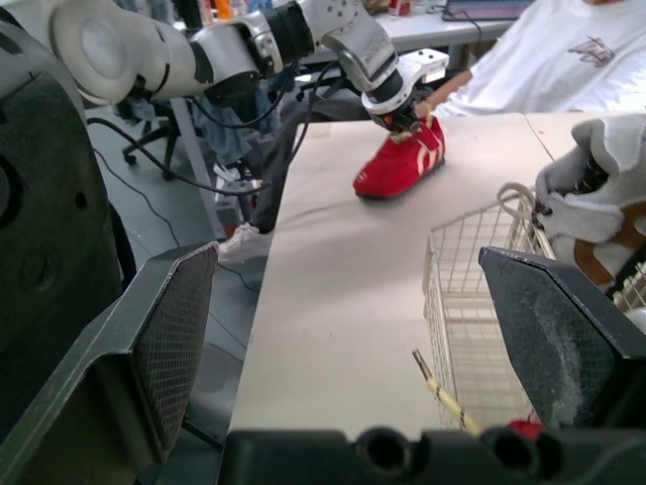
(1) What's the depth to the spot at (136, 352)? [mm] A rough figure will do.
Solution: 60
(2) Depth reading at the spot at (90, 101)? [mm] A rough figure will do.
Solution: 282
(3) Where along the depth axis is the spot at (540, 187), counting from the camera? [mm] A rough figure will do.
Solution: 252
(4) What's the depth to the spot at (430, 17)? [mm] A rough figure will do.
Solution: 1252
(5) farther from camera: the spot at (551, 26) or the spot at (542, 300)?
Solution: spot at (551, 26)
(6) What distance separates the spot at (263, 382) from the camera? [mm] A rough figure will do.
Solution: 335
